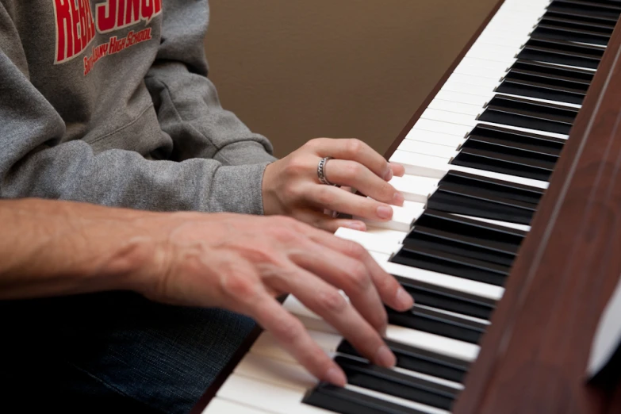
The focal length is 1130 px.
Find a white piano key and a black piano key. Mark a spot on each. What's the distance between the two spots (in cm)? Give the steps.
White piano key: at (390, 335), depth ~ 75.5 cm
Black piano key: at (419, 360), depth ~ 73.3 cm
Gap in the image plane ~ 2.2 cm
Depth gap = 75.5 - 73.3 = 2.2 cm
Distance = sqrt(gap in the image plane**2 + depth gap**2) = sqrt(2.2**2 + 2.2**2) = 3.1 cm
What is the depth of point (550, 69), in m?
1.115
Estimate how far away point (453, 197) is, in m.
0.906
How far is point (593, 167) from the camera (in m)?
0.844
